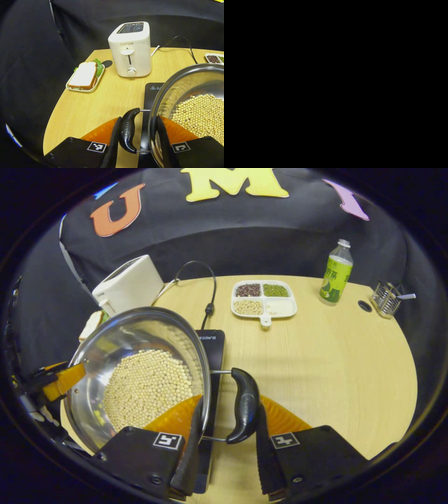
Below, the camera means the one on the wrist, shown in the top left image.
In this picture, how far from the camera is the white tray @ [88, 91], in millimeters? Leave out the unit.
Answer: 335
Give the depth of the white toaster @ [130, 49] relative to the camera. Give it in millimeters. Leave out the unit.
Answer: 255
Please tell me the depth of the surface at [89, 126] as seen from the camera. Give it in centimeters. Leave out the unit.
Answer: 25.9
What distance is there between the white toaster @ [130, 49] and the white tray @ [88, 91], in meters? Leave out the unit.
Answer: 0.198
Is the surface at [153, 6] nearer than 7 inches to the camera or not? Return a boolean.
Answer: False
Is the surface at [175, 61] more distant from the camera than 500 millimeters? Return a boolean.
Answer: False
